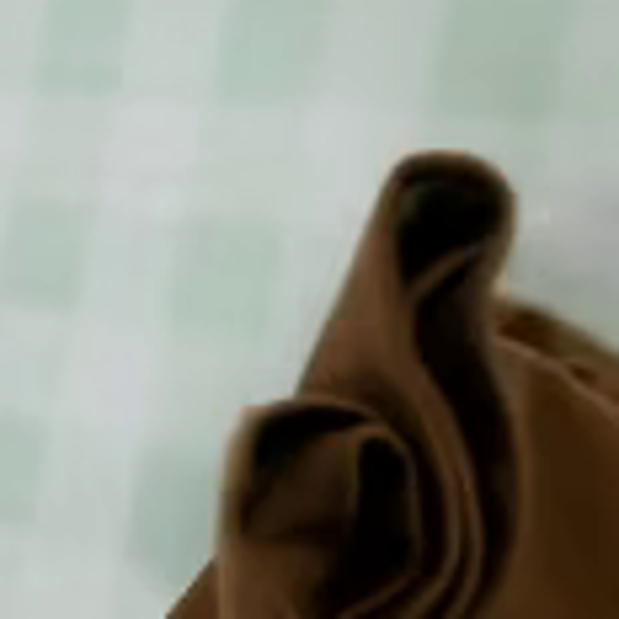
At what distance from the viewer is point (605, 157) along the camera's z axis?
339 millimetres

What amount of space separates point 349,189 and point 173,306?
0.07m

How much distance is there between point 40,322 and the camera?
426mm

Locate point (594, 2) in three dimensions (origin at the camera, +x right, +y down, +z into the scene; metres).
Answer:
(0.079, -0.084, 0.354)

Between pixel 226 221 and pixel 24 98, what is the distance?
0.11 m

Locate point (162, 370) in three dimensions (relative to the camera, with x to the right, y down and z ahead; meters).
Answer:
(-0.047, 0.020, 0.395)

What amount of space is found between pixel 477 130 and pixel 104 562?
17.9 centimetres

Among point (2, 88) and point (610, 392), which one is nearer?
point (610, 392)

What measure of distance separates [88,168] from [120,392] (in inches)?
3.21

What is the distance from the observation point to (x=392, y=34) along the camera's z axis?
15.10 inches

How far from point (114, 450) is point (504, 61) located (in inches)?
6.72

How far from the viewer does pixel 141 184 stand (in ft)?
1.37

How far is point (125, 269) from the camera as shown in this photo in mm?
411

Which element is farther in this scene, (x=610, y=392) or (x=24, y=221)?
(x=24, y=221)

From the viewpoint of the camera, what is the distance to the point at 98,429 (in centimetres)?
40.4

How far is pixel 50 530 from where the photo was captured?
0.41m

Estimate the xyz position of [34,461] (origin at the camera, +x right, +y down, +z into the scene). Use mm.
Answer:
(-94, 52, 416)

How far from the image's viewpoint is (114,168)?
0.42m

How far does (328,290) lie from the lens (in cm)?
36.9

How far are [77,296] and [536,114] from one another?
0.17 meters
